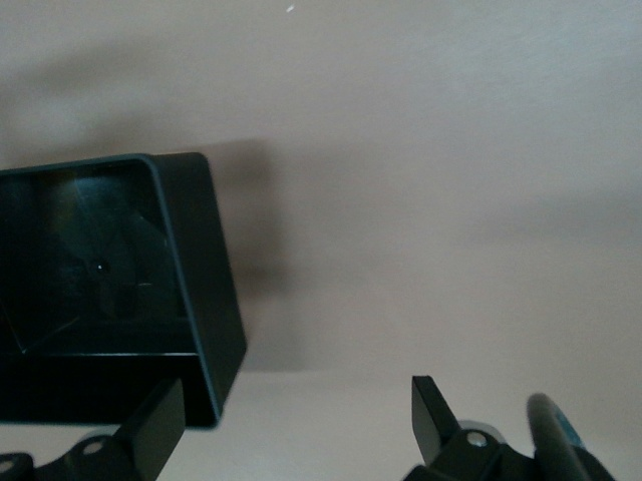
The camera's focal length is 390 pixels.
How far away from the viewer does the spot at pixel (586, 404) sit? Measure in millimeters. 377 mm.
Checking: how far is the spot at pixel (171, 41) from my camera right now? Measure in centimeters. 33 cm.
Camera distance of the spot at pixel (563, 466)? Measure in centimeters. 9 cm.
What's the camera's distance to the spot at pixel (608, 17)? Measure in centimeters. 28 cm.
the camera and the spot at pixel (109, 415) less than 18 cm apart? Nope.
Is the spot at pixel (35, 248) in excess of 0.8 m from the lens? Nope.
